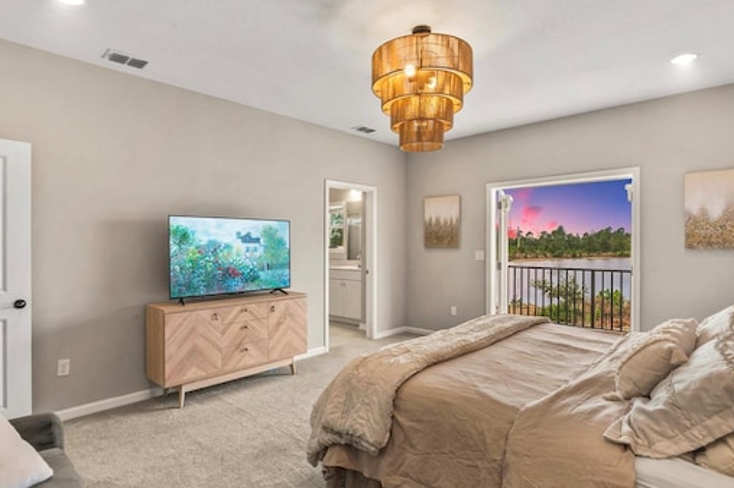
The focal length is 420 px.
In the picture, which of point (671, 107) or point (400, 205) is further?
point (400, 205)

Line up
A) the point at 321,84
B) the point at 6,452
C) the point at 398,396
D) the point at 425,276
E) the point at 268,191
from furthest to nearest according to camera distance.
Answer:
the point at 425,276 → the point at 268,191 → the point at 321,84 → the point at 398,396 → the point at 6,452

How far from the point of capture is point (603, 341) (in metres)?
2.66

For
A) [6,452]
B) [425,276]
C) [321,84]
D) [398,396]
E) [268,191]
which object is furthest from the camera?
[425,276]

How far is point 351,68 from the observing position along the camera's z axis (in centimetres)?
340

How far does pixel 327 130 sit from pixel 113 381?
344 cm

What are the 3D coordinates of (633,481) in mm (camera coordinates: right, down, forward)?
(822, 735, 1287)

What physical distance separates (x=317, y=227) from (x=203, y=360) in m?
2.07

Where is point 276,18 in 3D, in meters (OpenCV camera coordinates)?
(-0.57, -1.42, 2.63)

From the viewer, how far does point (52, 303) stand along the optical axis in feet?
10.1

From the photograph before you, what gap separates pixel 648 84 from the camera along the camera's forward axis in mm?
3752

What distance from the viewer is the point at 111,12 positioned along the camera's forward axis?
2560 millimetres

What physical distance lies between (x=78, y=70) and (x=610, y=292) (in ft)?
23.0

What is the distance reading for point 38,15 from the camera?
2598mm

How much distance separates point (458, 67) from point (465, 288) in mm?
3649

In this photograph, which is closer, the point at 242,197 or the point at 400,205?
the point at 242,197

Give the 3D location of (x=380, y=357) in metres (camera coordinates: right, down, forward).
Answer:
(0.07, 0.60, 2.17)

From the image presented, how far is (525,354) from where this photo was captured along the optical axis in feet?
7.86

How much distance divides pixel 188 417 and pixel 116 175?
2036 millimetres

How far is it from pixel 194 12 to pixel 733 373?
10.2 feet

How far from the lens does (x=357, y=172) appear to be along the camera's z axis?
5.45 metres

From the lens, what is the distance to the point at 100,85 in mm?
3332

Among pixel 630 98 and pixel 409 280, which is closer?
pixel 630 98
